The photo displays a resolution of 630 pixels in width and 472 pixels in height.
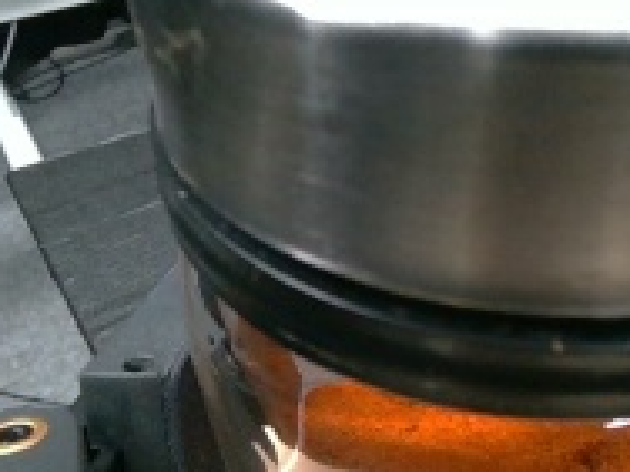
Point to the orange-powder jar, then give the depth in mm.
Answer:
(504, 410), 50 mm

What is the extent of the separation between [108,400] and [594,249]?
0.05 metres

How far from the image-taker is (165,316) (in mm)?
90

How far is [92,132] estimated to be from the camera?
71.69 inches

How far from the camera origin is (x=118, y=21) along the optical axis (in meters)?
2.21

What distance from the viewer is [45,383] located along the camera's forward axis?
1238 millimetres

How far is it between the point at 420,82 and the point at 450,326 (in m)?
0.02

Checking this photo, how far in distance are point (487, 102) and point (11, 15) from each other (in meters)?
1.96

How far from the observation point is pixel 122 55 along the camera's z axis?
2130 mm

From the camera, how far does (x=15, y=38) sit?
1.97 metres

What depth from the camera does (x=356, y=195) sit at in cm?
4.6

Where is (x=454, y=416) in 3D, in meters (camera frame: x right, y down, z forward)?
(0.010, 0.014, 0.053)

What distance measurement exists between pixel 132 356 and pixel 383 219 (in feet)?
0.14

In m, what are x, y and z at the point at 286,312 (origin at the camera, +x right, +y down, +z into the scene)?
(-0.002, 0.006, 0.054)

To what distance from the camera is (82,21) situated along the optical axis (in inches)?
83.46
